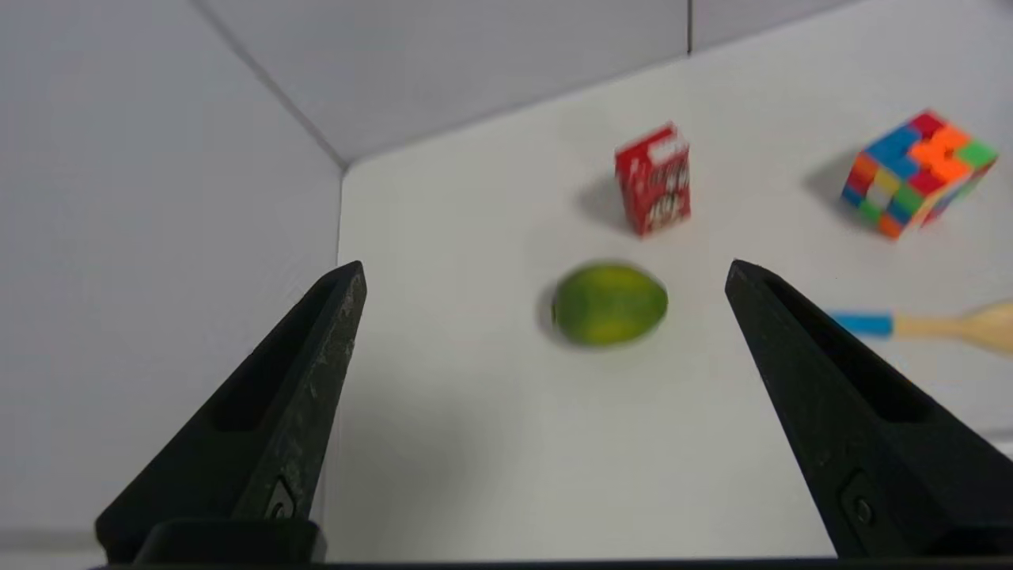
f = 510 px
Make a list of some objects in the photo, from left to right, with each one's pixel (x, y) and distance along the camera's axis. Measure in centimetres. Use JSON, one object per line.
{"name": "green mango", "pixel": [601, 304], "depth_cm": 36.5}
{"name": "red small box", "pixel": [652, 170], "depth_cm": 37.4}
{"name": "colorful puzzle cube", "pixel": [908, 176], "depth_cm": 34.2}
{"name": "wooden spoon", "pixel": [990, 328], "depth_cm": 33.0}

